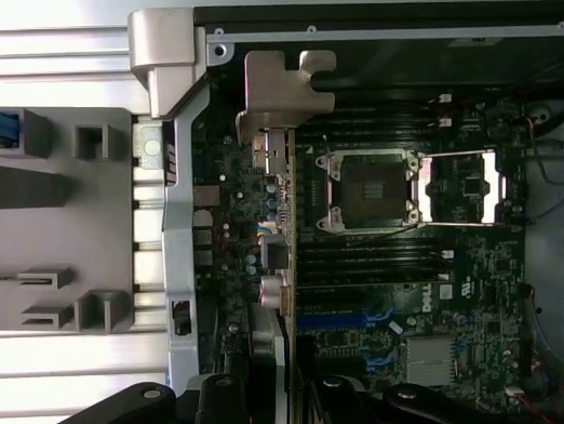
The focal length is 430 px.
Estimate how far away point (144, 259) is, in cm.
40.2
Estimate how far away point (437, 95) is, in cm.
37.3
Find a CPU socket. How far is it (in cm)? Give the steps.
Position in the image: (372, 191)
Endpoints: (327, 191), (419, 190)
Size in pixels = √((419 − 327)² + (191 − 190)²) = 92 px
True size ≈ 8.2 cm
Distance = focal length × true size ÷ size in pixels = 430 × 8.2 ÷ 92 = 38.3 cm
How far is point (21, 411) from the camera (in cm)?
41.0
